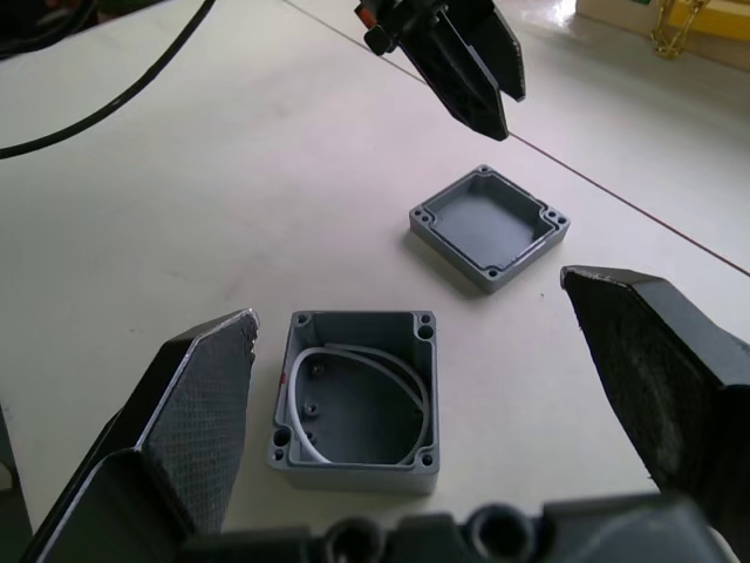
Measure the width of the small grey plastic box @ <485, 223> from the image. A rough figure will do. Answer: 8cm
Distance of the small grey plastic box @ <485, 223> from the lens? A rough figure will do. Answer: 30cm
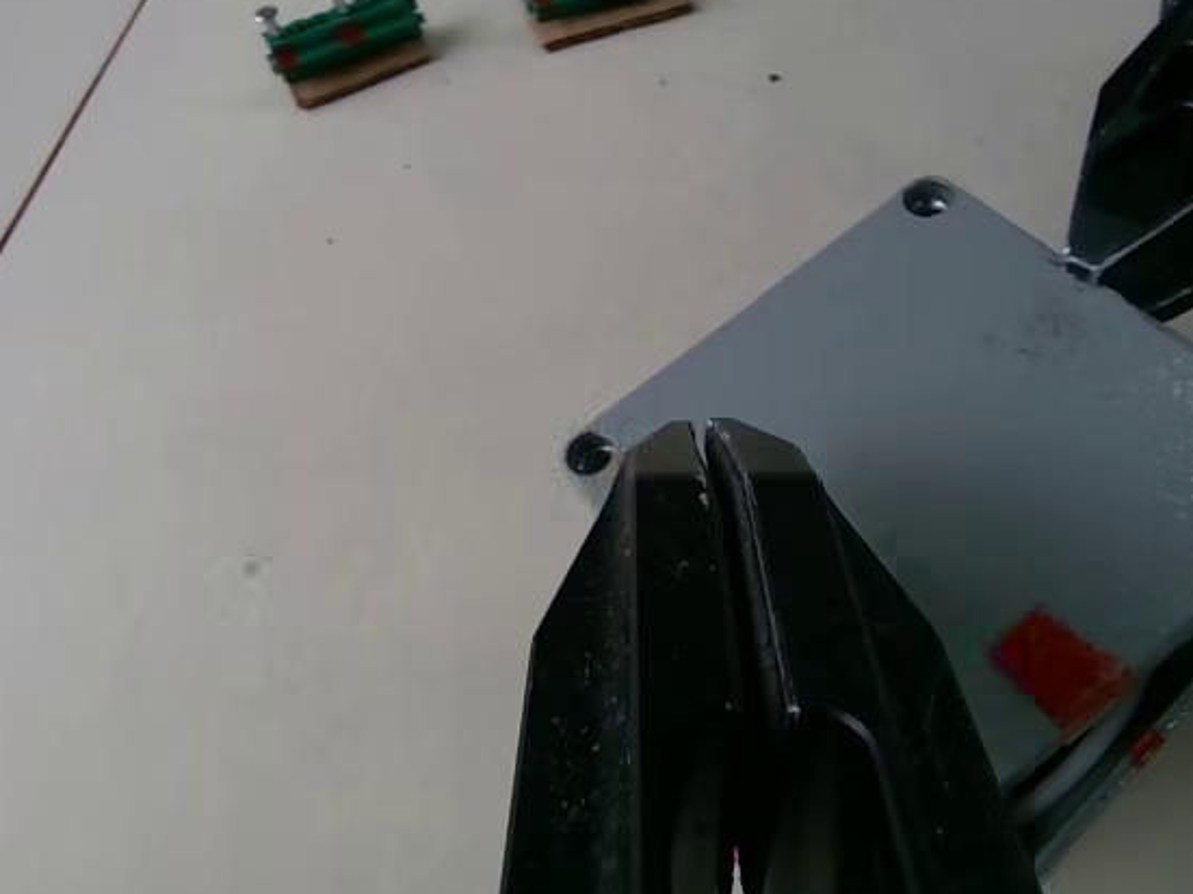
Distance of the small red sticker @ <1074, 680> from the lens? A rough figure will do. Answer: 10cm
